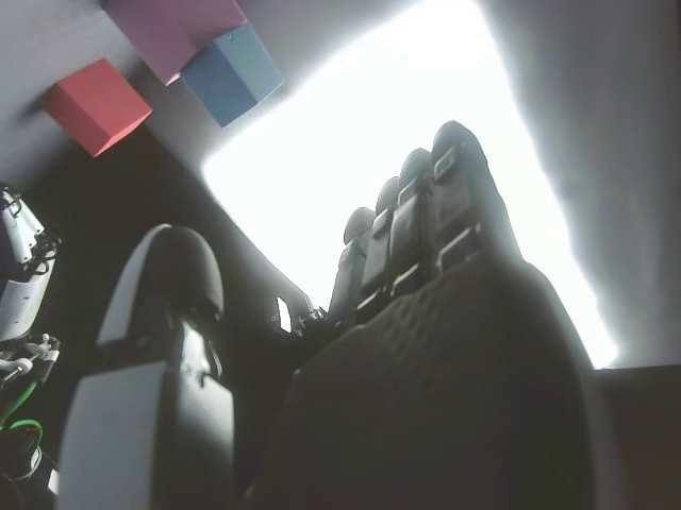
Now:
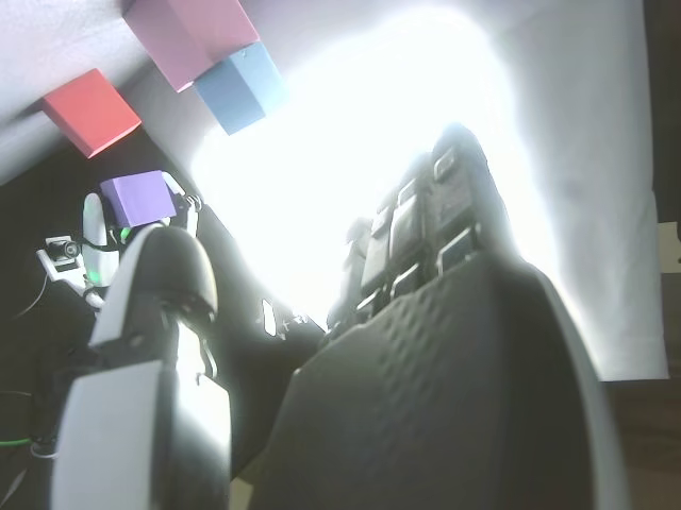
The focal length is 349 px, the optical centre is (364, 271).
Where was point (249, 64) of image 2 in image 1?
[236, 48]
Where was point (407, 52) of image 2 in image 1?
[408, 28]
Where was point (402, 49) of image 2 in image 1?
[403, 25]
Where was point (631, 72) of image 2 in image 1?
[657, 31]
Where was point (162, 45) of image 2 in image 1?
[146, 36]
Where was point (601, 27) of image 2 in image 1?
out of view
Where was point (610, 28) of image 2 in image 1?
out of view
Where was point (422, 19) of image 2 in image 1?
out of view
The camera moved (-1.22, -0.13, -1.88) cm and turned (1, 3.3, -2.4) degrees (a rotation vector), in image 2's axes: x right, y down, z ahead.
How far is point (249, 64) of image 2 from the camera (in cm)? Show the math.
In image 1: (236, 48)
Lens distortion: small
Corrected for the turn = (236, 48) rotated by (-1, -3.3, 2.4) degrees = (224, 46)
Parallax in x = 224 - 249 = -25 px
Pixels from centre = 224 - 364 = -140 px
Depth = (focal length · move right - pixels from centre · move ahead) / parallax = (349 · (-1.22) - (-140) · (-1.88)) / (-25) = (-425.78 - 263.2) / (-25) = -688.98 / (-25) = 27.6 cm
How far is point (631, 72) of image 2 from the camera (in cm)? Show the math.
In image 1: (657, 31)
Lens distortion: too large to triangulate
Depth by eye ≈ 33.6 cm
